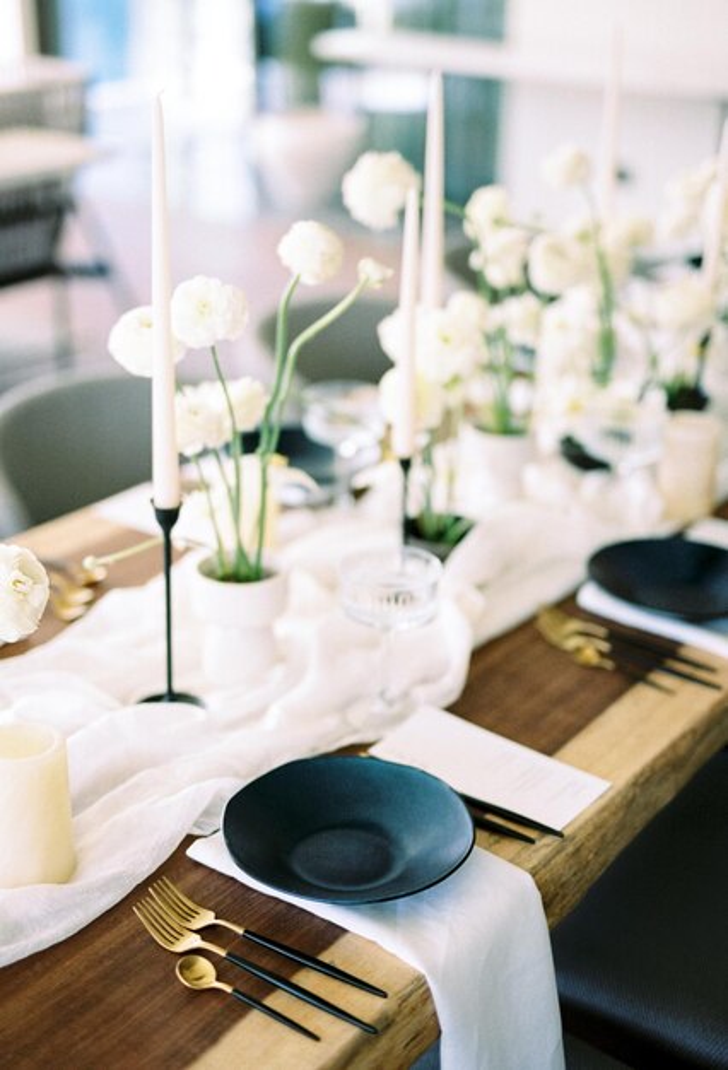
Q1. The gold fork @ <193, 940> or the white flower bouquet @ <243, 395>: which one is nearer the camera?
A1. the gold fork

Q2. Tell me how far into the scene the white place card @ <491, 766> sits, measured from the camera. Roughly is fine.
A2. 1.7 m

Q3. How much distance separates the camera from the black candlestick holder @ <168, 611>? Roughly is fine.
A3. 1.7 m

Q4. Judging from the image, how far is the black ceramic plate @ <347, 829> from the white flower bouquet @ <243, 395>? Roughly is fine.
A4. 0.4 m

Q5. Compute the depth of pixel <291, 662> in camera coordinates. Roughly is fine.
A5. 1.8 m

